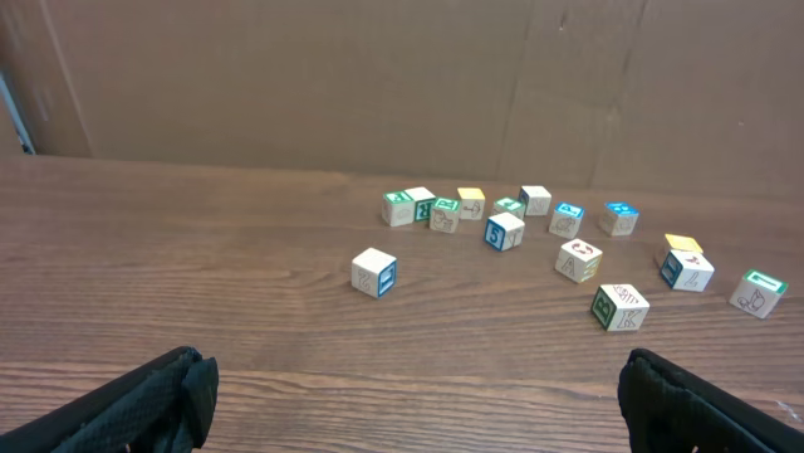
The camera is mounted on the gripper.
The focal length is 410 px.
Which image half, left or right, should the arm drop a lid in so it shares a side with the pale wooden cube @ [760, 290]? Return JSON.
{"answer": "right"}

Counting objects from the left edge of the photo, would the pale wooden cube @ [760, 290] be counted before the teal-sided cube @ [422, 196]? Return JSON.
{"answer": "no"}

